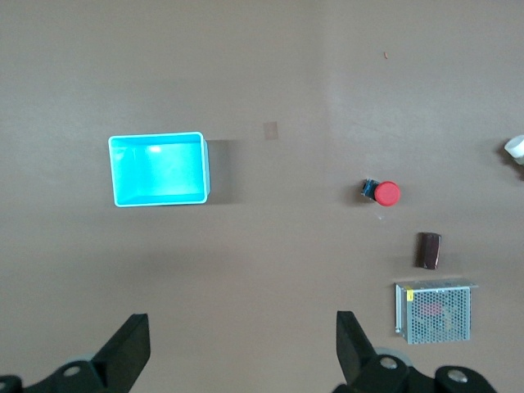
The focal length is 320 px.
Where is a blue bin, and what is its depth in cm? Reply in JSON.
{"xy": [160, 168], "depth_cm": 56.2}
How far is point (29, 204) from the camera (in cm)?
56.6
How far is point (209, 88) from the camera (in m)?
0.54
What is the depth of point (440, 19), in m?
0.52
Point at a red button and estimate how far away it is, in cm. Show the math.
Location: (386, 191)
Endpoints: (374, 193), (399, 193)
Apparent span = 399 - 374 = 25 px
Real span ≈ 3.9 cm
Distance = focal length · real span / apparent span = 320 · 3.9 / 25 = 49.9 cm
